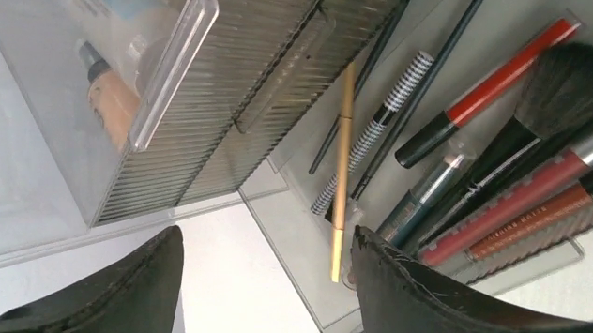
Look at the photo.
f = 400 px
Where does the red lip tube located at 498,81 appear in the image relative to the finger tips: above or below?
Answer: above
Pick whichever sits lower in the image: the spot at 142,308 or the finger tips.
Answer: the spot at 142,308
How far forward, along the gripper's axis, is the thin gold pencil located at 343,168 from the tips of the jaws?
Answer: ~3.8 inches
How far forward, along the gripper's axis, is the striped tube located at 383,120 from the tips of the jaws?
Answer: ~4.1 inches
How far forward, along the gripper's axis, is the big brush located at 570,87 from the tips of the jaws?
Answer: ~2.3 inches
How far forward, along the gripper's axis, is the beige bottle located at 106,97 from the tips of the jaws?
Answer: ~3.2 inches
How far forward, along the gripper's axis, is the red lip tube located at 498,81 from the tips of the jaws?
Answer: ~3.2 inches
